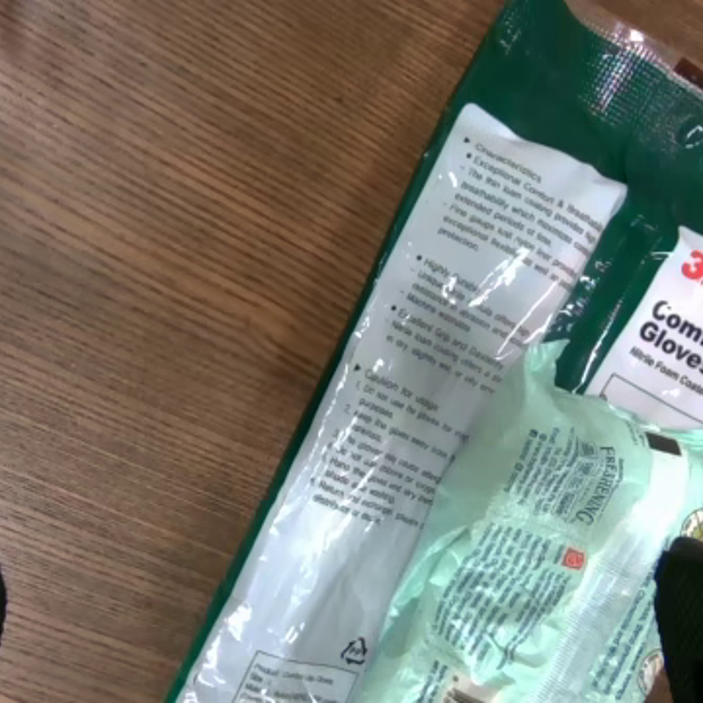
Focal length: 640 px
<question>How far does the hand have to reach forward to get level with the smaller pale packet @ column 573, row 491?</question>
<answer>4.9 cm</answer>
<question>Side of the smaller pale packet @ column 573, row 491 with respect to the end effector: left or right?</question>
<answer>Right</answer>
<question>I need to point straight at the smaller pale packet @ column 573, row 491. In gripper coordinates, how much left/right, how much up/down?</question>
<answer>5.7 cm to the right and 2.3 cm down</answer>
